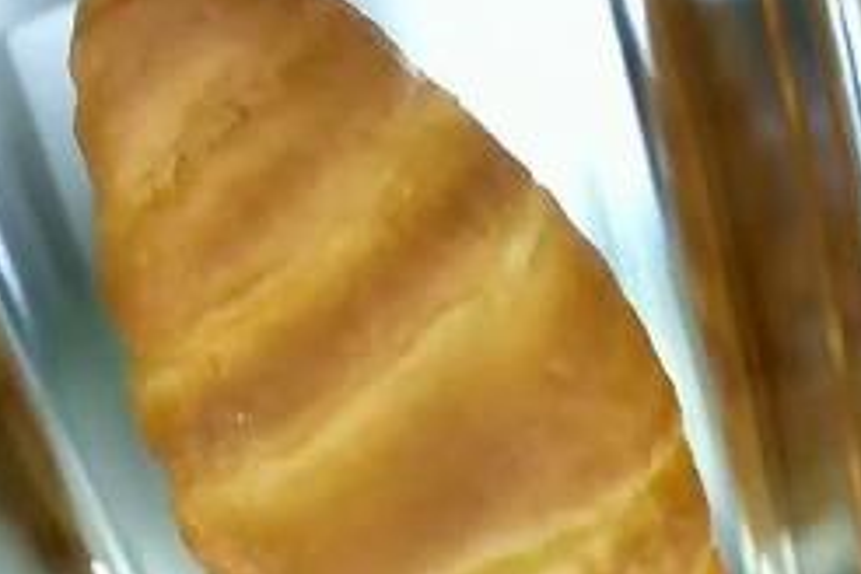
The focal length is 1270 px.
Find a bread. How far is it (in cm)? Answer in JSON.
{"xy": [407, 404], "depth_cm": 14.9}
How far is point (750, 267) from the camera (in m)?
0.184
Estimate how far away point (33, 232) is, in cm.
17.7
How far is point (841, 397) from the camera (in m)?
0.159
